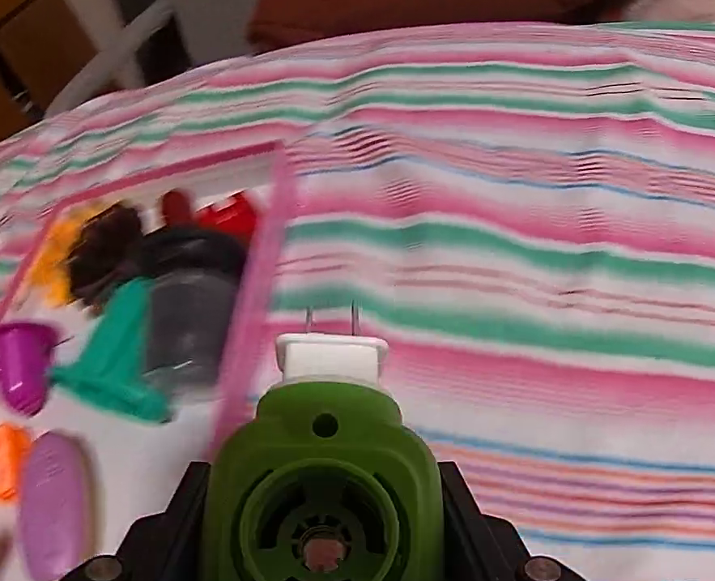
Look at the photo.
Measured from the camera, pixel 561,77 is 0.305 m away.
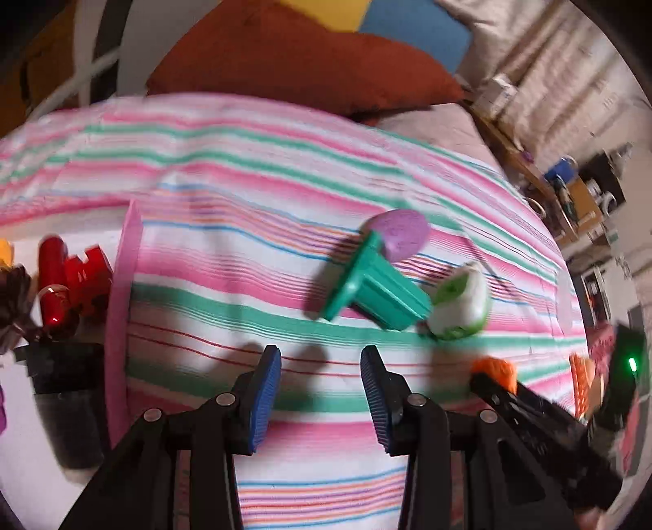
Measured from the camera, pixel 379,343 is 0.161 m away.
